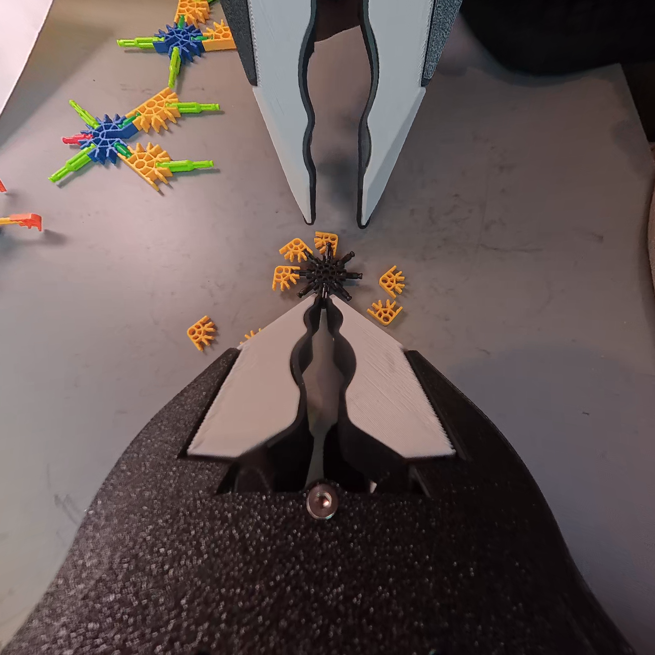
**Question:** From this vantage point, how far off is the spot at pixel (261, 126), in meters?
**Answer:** around 0.196m

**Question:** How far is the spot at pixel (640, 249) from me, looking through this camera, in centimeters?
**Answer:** around 16.5cm

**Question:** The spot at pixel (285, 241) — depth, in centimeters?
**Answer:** around 17.1cm

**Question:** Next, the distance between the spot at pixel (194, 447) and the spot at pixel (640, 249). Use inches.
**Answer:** around 9.9in

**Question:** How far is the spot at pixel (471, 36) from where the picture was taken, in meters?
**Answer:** around 0.215m

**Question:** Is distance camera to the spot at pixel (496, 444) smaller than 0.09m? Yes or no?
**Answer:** yes

